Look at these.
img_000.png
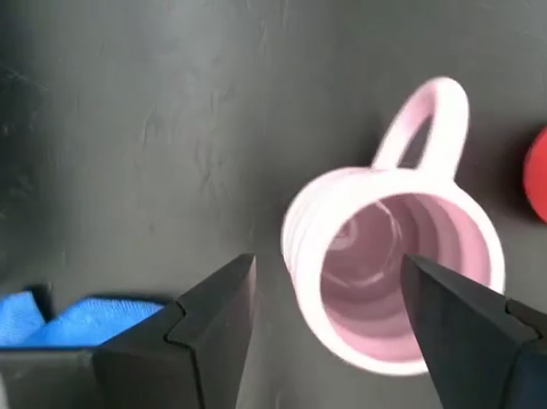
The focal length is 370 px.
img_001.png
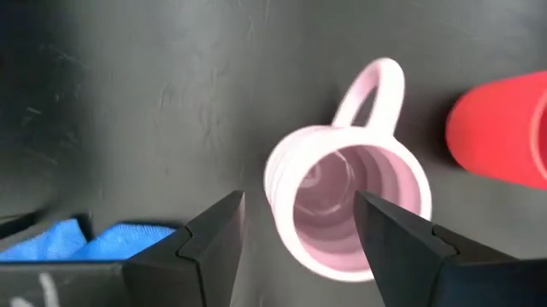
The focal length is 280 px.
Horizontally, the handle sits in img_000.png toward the right.
